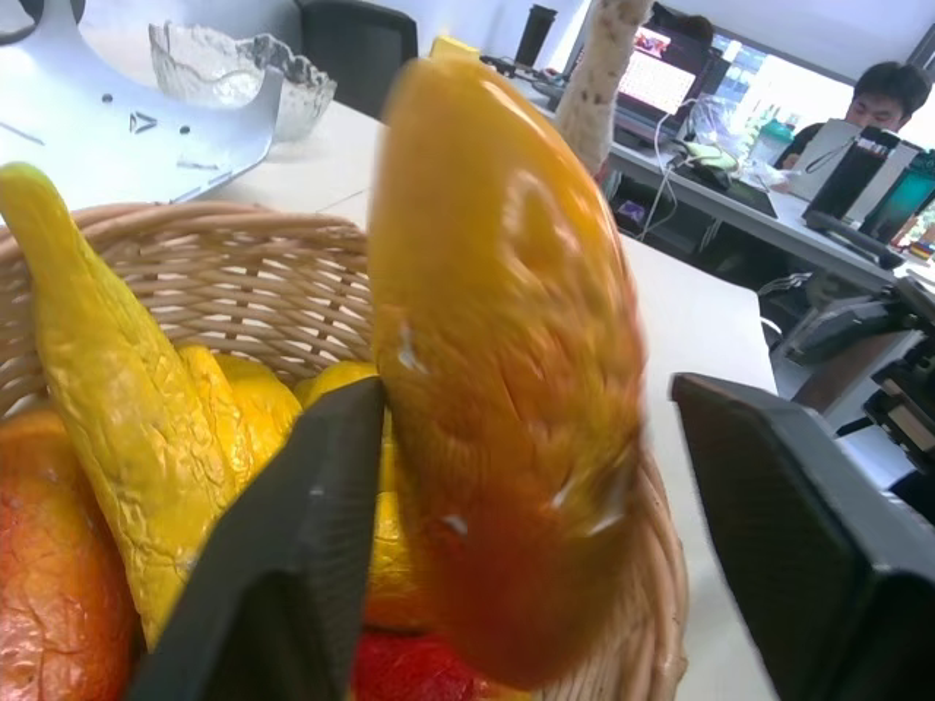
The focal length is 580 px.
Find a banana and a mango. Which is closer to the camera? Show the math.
Banana: at (110, 409), depth ≈ 15.0 cm
Mango: at (506, 380), depth ≈ 8.0 cm
Depths: 8.0 < 15.0
Closer to the camera: mango
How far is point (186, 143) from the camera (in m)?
0.403
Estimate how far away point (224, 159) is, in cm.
40.1
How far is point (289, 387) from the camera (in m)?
0.244
